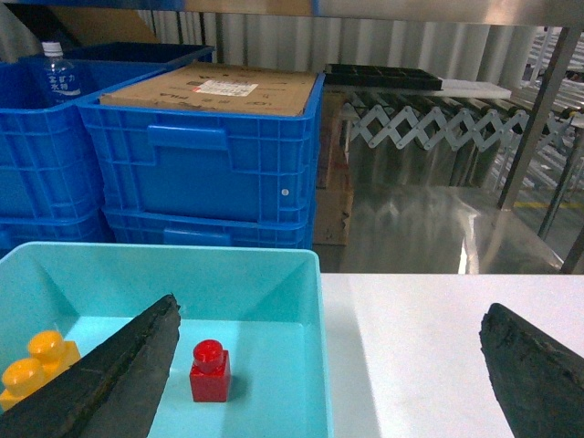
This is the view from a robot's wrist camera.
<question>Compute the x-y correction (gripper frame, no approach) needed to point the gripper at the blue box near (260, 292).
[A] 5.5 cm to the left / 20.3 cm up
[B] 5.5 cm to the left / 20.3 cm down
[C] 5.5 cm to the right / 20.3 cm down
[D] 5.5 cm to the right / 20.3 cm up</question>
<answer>[B]</answer>
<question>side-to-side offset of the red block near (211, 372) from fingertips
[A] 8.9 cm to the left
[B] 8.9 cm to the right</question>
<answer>[A]</answer>
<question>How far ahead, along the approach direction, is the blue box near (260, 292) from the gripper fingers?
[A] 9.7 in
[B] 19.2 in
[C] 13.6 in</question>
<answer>[A]</answer>
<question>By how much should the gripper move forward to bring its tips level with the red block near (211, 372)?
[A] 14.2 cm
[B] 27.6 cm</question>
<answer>[A]</answer>
